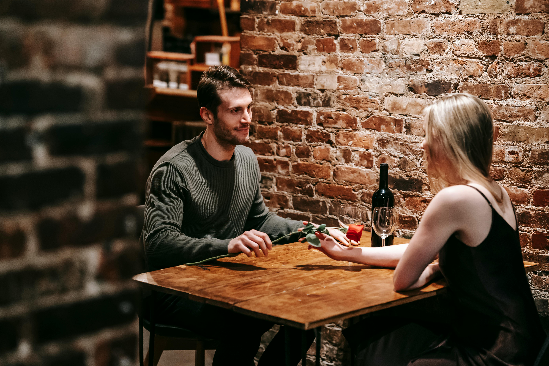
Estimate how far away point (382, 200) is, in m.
5.30
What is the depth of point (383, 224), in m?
5.09
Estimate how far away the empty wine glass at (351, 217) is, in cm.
521.4
